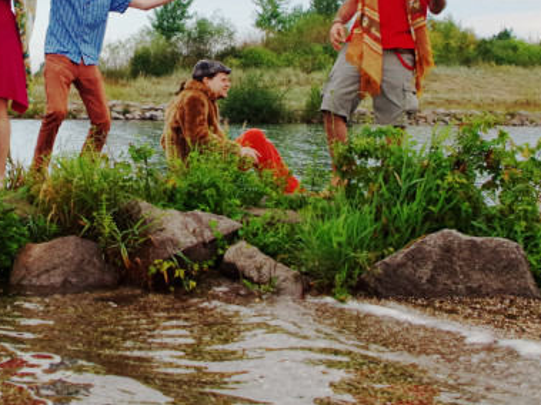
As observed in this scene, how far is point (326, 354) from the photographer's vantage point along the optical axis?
412 cm

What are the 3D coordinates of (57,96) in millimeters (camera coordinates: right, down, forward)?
(-1767, -880, 6979)

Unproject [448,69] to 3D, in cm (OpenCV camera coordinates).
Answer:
(871, -670, 4437)

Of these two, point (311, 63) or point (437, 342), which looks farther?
point (311, 63)

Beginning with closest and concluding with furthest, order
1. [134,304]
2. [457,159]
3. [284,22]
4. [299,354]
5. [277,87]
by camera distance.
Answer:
[299,354]
[134,304]
[457,159]
[277,87]
[284,22]

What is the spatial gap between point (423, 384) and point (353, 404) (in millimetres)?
435

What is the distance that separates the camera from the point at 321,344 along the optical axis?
429 centimetres

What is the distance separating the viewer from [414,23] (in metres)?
6.94

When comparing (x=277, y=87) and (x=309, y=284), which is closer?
(x=309, y=284)

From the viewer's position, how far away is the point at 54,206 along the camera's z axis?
5578 mm

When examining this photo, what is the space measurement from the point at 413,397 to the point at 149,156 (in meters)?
3.32

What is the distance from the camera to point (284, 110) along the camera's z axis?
1005 inches

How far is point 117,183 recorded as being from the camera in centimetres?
581

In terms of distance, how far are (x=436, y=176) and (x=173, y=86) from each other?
93.0ft

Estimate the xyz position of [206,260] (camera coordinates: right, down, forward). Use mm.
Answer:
(-418, 367, 5583)

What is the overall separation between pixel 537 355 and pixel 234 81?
78.7ft

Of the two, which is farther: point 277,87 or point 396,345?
point 277,87

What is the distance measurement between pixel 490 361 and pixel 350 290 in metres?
1.38

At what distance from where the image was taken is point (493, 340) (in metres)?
4.51

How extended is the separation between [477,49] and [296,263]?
146ft

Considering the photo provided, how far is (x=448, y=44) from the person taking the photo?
1833 inches

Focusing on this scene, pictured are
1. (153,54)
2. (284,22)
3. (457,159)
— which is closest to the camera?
(457,159)

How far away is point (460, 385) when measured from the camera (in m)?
3.78
